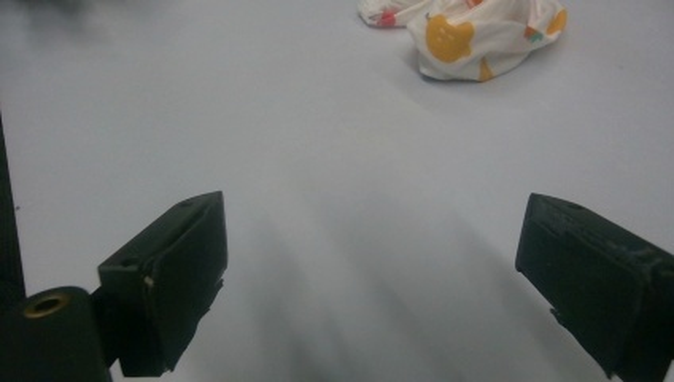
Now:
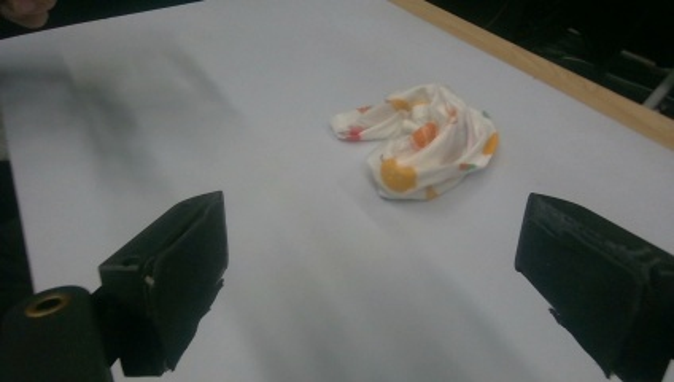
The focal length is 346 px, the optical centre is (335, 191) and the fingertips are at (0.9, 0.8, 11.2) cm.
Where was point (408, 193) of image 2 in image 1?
[461, 64]
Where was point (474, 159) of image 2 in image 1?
[540, 32]
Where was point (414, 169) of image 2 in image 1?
[470, 23]
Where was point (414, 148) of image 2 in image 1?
[468, 4]
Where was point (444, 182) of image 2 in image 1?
[503, 56]
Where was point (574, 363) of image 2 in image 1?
out of view
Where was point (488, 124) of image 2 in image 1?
[553, 1]
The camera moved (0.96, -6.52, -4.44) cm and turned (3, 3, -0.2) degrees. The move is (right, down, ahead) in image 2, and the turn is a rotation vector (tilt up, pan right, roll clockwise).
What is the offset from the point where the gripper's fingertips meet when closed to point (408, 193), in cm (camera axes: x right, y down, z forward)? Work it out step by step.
Same point in image 1: (461, 64)
Lens distortion: small
Corrected for the turn = (461, 64) rotated by (-3, -3, 0.2) degrees = (439, 87)
Disparity in y = 87 - 193 = -106 px
Pixels from centre = 87 - 191 = -104 px
Depth = (focal length × move down - pixels from centre × move ahead) / disparity = (346 × (-6.52) - (-104) × (-4.44)) / (-106) = (-2255.92 - 461.76) / (-106) = -2717.68 / (-106) = 25.6 cm
Right of the camera = (x - centre x) × depth / focal length = (408 - 335) × 25.6 / 346 = 5.4 cm
Down from the camera = (y - centre y) × depth / focal length = (193 - 191) × 25.6 / 346 = 0.1 cm
From the fingertips = (right, down, depth) - fingertips = (5.4, 0.1, 25.6) - (0.9, 0.8, 11.2) = (4.5, -0.7, 14.4) cm
Would closing now pinch that exact spot? no
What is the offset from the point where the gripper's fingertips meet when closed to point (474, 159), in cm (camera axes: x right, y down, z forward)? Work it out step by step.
Same point in image 1: (540, 32)
Lens distortion: small
Corrected for the turn = (540, 32) rotated by (-3, -3, 0.2) degrees = (513, 58)
Disparity in y = 58 - 159 = -101 px
Pixels from centre = 58 - 191 = -133 px
Depth = (focal length × move down - pixels from centre × move ahead) / disparity = (346 × (-6.52) - (-133) × (-4.44)) / (-101) = (-2255.92 - 590.52) / (-101) = -2846.44 / (-101) = 28.2 cm
Right of the camera = (x - centre x) × depth / focal length = (474 - 335) × 28.2 / 346 = 11.3 cm
Down from the camera = (y - centre y) × depth / focal length = (159 - 191) × 28.2 / 346 = -2.6 cm
From the fingertips = (right, down, depth) - fingertips = (11.3, -2.6, 28.2) - (0.9, 0.8, 11.2) = (10.4, -3.4, 17.0) cm
Would closing now pinch that exact spot? no
